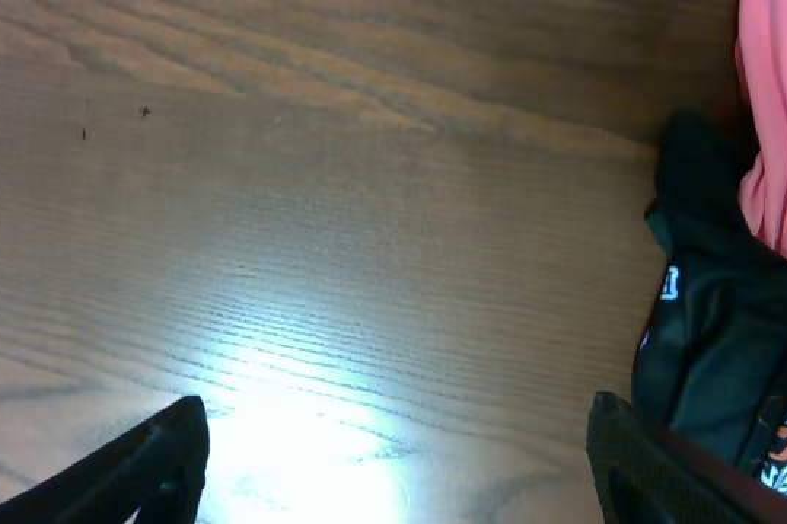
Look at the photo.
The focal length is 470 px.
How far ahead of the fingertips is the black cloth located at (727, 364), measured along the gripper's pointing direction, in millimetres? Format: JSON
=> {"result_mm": 114}
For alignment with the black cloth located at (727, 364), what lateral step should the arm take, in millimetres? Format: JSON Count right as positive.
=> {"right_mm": 160}
